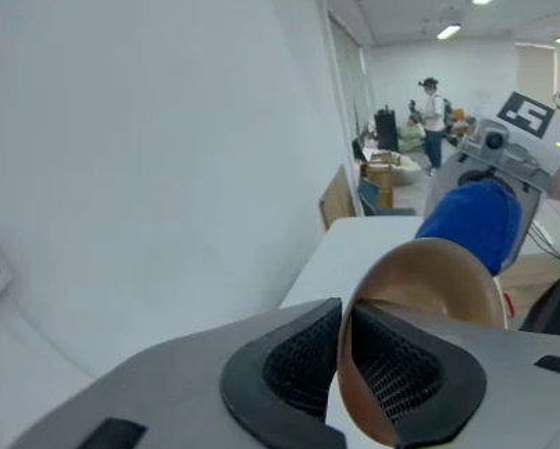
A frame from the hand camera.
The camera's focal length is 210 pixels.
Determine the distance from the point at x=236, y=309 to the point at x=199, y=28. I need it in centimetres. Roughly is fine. approx. 80 cm
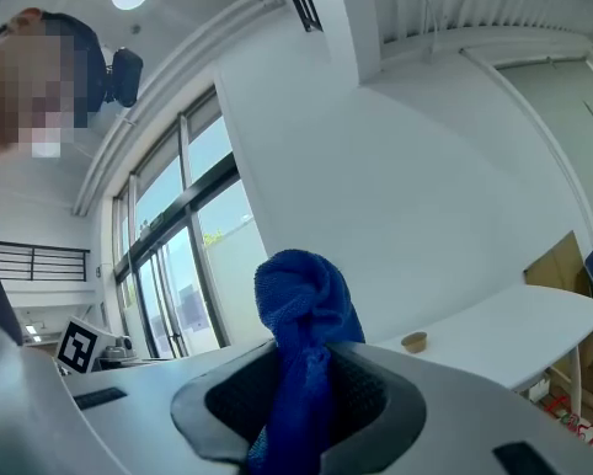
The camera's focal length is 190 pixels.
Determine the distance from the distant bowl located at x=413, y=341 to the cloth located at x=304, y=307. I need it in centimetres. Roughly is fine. approx. 81 cm
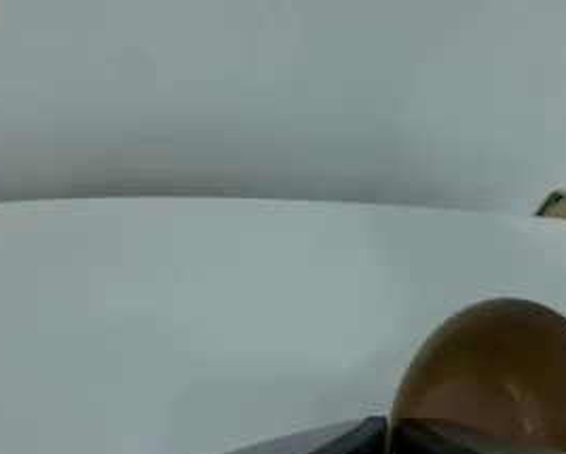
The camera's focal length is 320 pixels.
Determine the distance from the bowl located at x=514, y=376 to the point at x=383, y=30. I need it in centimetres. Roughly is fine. approx. 32 cm
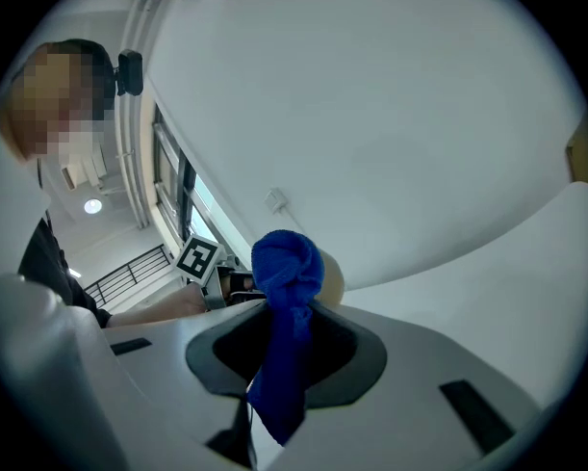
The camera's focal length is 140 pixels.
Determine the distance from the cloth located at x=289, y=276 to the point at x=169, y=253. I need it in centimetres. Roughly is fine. approx. 494 cm
